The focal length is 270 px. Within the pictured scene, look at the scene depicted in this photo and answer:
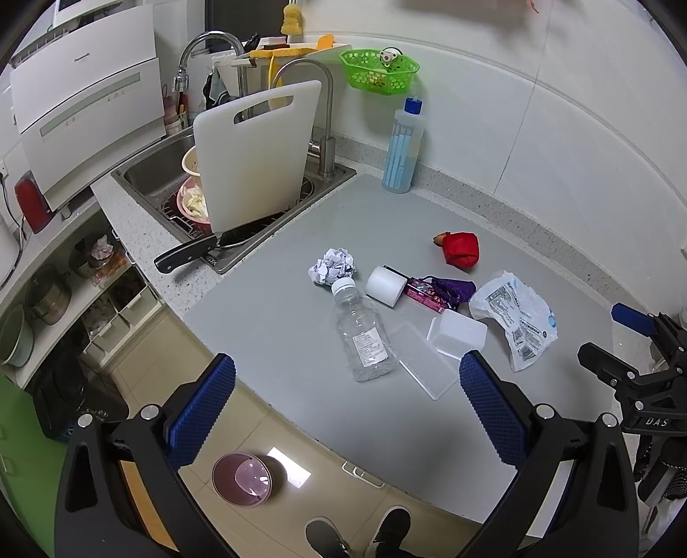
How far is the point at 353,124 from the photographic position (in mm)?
589

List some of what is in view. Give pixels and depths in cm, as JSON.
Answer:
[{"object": "white cutting board", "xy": [258, 154], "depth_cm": 38.7}, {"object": "grey mat", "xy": [276, 312], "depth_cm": 36.1}, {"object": "white tray", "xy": [458, 333], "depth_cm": 31.8}, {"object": "black-handled knife", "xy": [186, 255], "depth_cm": 36.4}]

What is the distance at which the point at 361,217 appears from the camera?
1.650 ft

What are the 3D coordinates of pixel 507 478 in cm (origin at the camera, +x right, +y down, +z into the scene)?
(20.8, 25.3, 22.2)

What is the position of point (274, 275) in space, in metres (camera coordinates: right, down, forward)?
(-0.105, -0.005, 0.400)

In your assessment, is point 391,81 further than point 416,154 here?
No

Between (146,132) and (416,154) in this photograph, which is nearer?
(416,154)

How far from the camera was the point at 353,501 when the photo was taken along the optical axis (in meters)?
0.781

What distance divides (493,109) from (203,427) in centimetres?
59.5

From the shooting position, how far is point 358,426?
273 mm

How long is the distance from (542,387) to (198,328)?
51.4 centimetres

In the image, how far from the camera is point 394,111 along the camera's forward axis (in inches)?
20.19

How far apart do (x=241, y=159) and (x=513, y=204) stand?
1.768ft

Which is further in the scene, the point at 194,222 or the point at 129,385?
the point at 129,385

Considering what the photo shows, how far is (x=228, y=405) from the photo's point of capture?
99.0 cm

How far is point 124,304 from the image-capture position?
100.8 cm

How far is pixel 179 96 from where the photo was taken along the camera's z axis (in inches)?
32.05

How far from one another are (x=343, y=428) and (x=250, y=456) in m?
0.687
